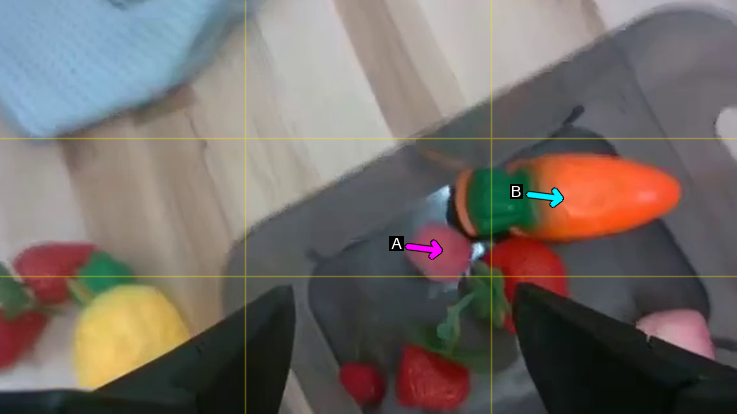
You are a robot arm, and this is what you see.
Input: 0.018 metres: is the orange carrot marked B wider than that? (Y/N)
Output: Y.
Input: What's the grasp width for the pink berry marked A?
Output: 0.029 metres.
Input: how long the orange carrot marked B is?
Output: 0.100 metres.
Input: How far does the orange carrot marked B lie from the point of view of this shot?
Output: 0.179 metres.
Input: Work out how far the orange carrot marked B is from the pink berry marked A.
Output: 0.056 metres.
